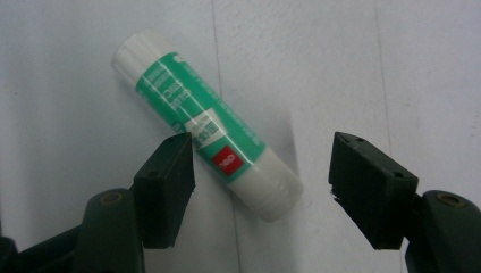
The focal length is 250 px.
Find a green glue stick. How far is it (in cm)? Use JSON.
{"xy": [191, 107], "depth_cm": 10.1}
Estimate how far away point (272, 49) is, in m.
0.133
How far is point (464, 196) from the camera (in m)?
0.150
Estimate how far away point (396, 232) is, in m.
0.069
